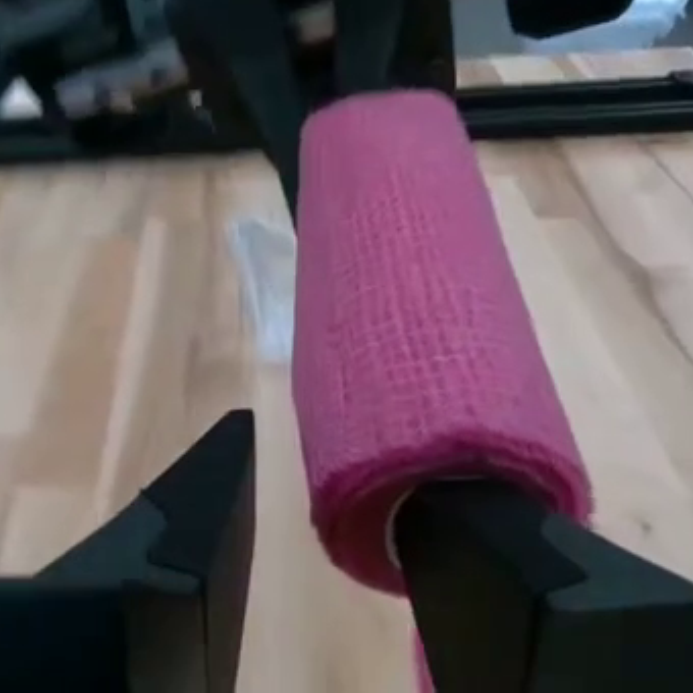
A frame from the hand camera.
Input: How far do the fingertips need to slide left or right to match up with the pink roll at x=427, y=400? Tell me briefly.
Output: 1.0cm right, more or less.
